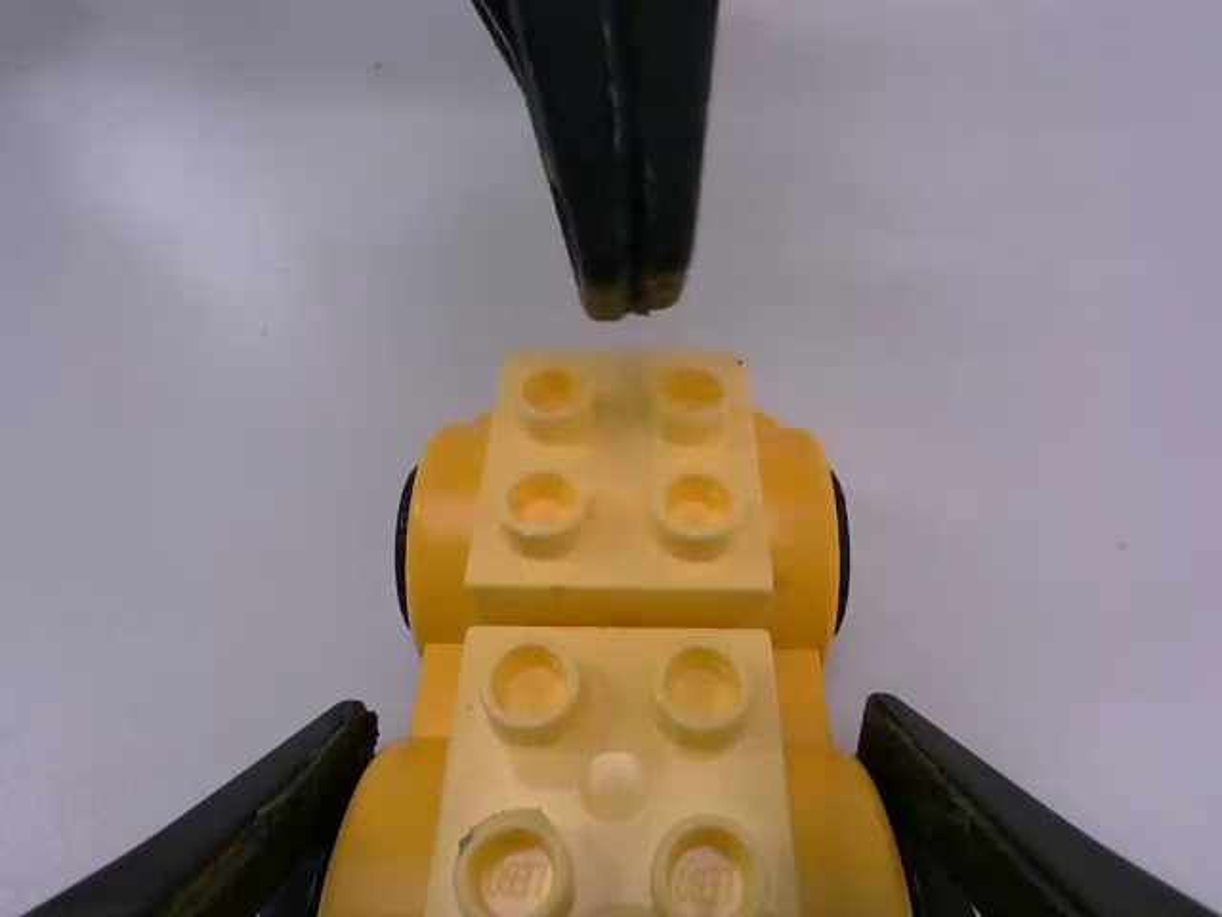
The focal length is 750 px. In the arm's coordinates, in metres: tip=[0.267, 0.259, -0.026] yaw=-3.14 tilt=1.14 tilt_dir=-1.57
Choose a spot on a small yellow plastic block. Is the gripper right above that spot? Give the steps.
Small yellow plastic block: pixel (613, 784)
Going straight down, the gripper lands at: (618, 741)
Gap right in the picture ≈ -0.001 m
Gap up in the picture ≈ -0.011 m
Picture right, in the arm's axes = (cos(yaw), sin(yaw)) = (cos(-3.14), sin(-3.14)) = (-1.000, -0.002)
Picture up, in the arm's axes = (-sin(yaw), cos(yaw)) = (0.002, -1.000)
Move = gap right × picture right + gap up × picture up = -0.001 × (-1.000, -0.002) + (-0.011) × (0.002, -1.000) = (0.001, 0.011) m
Target = tip + move = (0.267, 0.259) + (0.001, 0.011) = (0.268, 0.270) m
Distance to move = √(0.001² + 0.011²) = 0.011 m
Lined up (within 0.02 m)? 0.011 < 0.02, so yes
